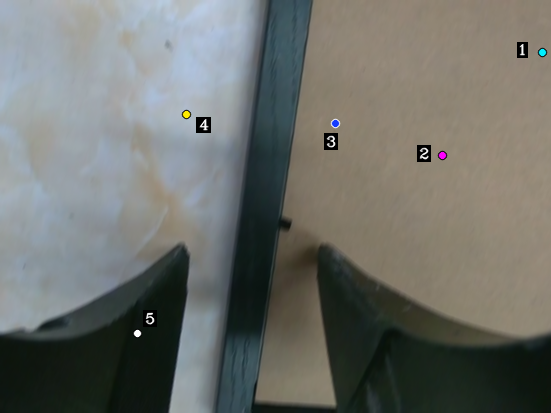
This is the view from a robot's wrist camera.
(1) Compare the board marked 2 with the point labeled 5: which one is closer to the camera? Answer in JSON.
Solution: {"value": "point labeled 5"}
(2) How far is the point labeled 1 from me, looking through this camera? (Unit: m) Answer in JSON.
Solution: {"value_m": 0.157}
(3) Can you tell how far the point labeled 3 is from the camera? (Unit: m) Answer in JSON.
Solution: {"value_m": 0.151}
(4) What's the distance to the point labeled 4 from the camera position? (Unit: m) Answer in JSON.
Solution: {"value_m": 0.146}
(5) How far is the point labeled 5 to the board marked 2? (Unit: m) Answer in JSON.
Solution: {"value_m": 0.136}
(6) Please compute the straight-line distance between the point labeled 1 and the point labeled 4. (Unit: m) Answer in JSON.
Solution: {"value_m": 0.148}
